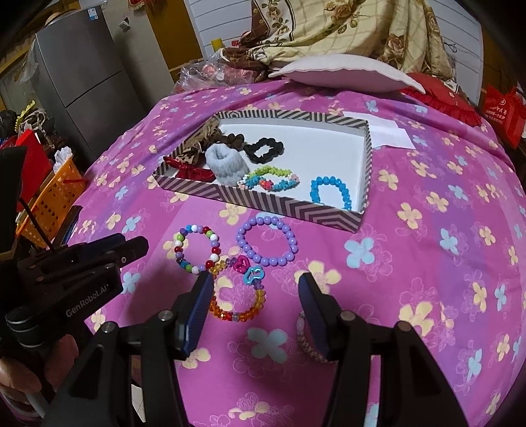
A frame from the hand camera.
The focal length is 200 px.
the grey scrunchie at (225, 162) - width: 4.4 centimeters
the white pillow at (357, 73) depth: 35.4 centimeters
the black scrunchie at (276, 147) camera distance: 31.5 centimeters
